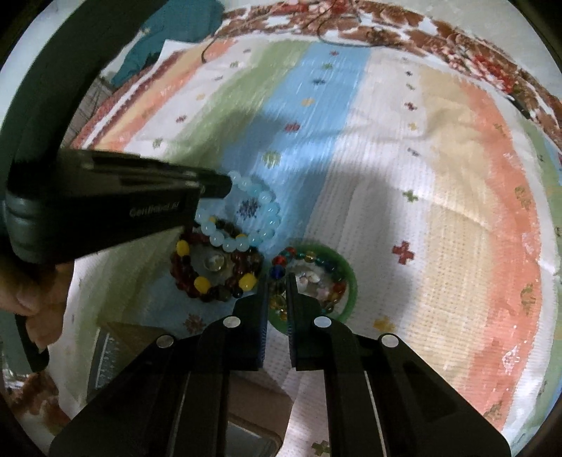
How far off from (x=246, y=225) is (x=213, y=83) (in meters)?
0.311

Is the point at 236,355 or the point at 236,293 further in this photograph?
the point at 236,293

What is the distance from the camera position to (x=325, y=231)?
0.580 feet

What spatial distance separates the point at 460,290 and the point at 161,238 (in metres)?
0.291

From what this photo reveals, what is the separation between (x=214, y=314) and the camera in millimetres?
168

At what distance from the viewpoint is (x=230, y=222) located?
19.9cm

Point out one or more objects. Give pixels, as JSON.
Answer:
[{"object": "multicoloured bead bracelet", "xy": [309, 256]}, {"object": "green bangle", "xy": [348, 302]}, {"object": "small ring", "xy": [215, 262]}, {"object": "brown box", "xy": [246, 397]}]

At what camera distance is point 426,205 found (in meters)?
0.167

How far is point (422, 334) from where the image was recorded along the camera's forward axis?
12.8cm

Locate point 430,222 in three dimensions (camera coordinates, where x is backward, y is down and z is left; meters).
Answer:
(-0.161, -0.007, -0.135)

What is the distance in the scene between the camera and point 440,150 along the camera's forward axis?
188 mm

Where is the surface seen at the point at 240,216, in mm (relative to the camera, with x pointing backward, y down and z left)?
(-199, -13, 37)

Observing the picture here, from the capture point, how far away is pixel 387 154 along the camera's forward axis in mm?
195

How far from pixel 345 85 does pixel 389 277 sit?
273 mm

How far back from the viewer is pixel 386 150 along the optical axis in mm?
197

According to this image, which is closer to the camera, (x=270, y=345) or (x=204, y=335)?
(x=204, y=335)

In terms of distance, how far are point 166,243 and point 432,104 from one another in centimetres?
40.1

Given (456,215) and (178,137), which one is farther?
(178,137)
